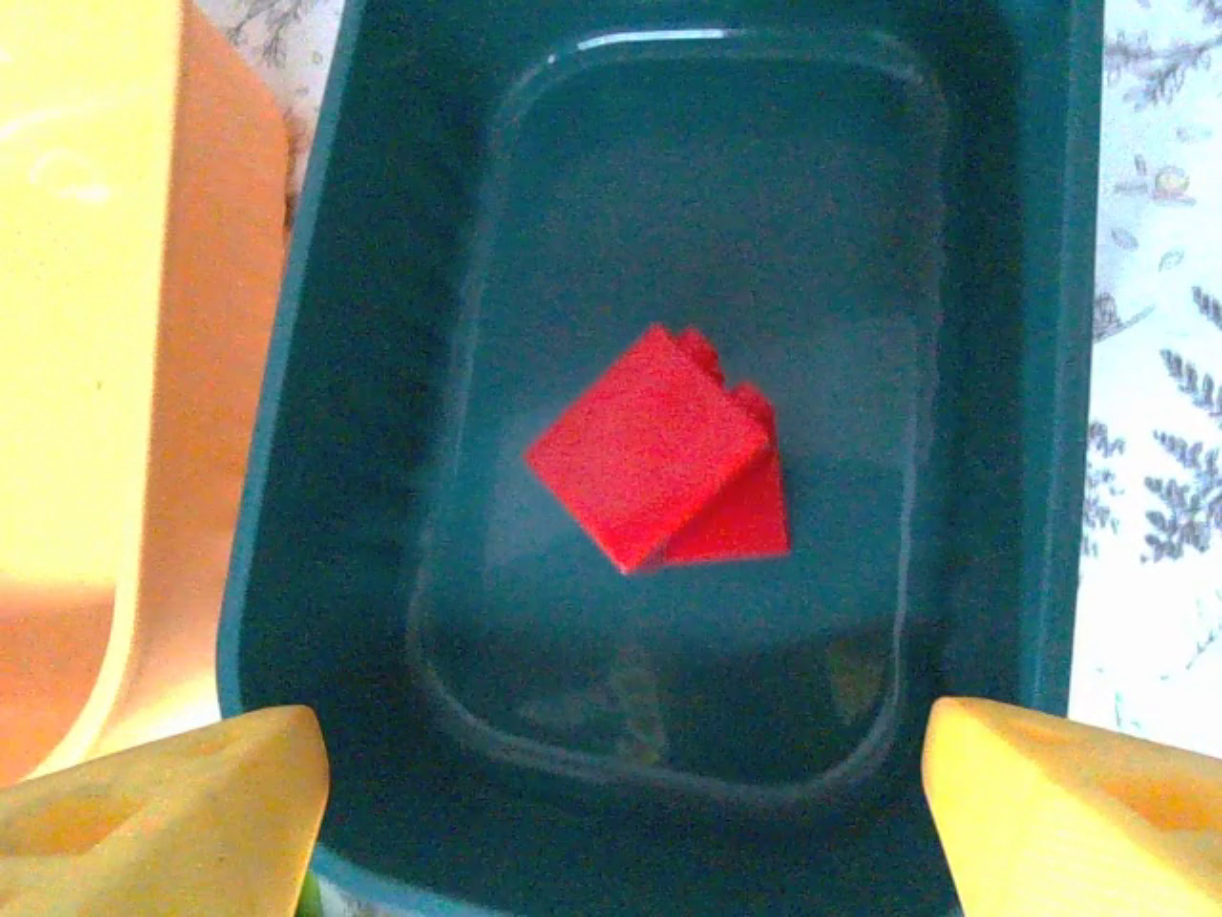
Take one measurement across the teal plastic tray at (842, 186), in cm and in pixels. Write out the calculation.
True span: about 16.4 cm
Edge pixels: (254, 447), (1081, 464)
Span in the image = sqrt((1081 - 254)^2 + (464 - 447)^2) = 827 px
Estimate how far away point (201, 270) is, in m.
0.195
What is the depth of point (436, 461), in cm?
21.7
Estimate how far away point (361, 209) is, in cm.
18.4
